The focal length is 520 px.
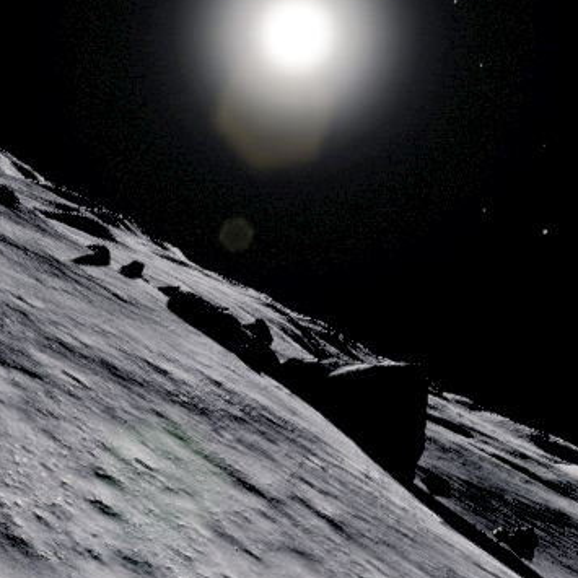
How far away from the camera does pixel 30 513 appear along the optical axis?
642 centimetres

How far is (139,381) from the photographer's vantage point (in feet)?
49.9

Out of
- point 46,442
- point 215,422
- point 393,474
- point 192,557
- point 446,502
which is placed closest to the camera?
point 192,557

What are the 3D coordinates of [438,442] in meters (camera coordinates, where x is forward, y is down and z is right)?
(77.14, 21.78, 20.37)

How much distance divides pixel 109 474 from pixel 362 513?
26.8 ft

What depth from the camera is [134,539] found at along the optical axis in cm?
723

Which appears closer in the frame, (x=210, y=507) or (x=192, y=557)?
(x=192, y=557)

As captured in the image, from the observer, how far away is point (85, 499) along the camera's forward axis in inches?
296

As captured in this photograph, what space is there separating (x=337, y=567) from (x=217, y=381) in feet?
39.0

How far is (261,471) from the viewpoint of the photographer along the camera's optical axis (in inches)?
522

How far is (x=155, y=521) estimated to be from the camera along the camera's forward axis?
8.04 meters

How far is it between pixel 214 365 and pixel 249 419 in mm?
6472

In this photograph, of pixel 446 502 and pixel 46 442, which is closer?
pixel 46 442

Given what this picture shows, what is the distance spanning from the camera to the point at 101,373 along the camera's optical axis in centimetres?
1405

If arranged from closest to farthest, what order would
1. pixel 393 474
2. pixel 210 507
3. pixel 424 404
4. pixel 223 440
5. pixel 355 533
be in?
pixel 210 507
pixel 355 533
pixel 223 440
pixel 393 474
pixel 424 404

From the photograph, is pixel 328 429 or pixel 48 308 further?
pixel 328 429

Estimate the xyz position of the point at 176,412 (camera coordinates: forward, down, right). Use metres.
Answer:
(14.23, 3.49, -3.22)

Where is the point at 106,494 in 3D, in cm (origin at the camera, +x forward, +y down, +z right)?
(799, 330, -295)

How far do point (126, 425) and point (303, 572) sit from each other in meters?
4.79

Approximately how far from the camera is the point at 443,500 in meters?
49.1

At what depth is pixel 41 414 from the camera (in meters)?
9.44

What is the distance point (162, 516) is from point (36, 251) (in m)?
25.7

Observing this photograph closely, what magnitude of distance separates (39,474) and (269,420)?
12726mm
